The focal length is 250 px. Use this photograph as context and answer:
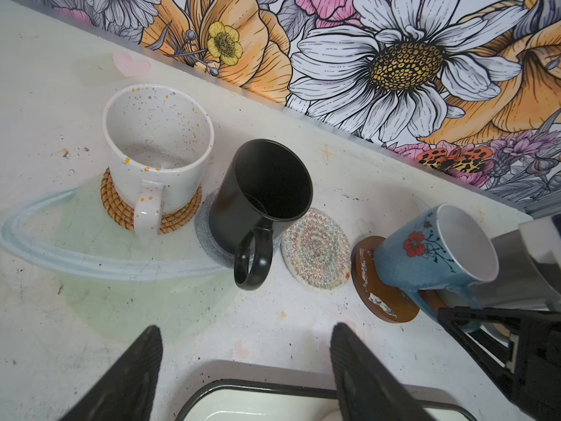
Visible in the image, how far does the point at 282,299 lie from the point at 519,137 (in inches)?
22.38

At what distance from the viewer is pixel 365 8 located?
13.66 inches

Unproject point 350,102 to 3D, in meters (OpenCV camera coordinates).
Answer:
(0.127, -0.188, 0.471)

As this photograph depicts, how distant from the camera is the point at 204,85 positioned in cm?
37.7

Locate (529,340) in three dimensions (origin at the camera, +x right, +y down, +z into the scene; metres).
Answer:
(0.184, 0.090, 0.216)

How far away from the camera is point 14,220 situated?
196 mm

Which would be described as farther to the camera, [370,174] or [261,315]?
[370,174]

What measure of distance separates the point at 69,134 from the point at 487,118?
26.27 inches

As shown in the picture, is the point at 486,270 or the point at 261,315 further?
the point at 486,270

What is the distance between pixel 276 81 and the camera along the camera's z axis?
43.5 cm

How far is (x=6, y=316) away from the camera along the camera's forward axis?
0.17 metres

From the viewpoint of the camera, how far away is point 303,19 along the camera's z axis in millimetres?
355

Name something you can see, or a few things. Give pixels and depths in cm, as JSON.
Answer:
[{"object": "white mug", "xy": [159, 140], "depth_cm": 25.9}, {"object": "blue mug", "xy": [434, 250], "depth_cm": 27.8}, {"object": "table strip", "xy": [285, 319], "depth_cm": 28.2}, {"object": "bare round mat", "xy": [316, 248], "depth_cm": 33.5}]

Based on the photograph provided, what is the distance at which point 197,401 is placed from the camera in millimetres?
198

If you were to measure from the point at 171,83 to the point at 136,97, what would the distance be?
0.566ft

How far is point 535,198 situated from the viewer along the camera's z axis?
2.315 feet

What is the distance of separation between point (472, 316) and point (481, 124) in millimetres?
403

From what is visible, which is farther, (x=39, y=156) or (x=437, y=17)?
(x=437, y=17)
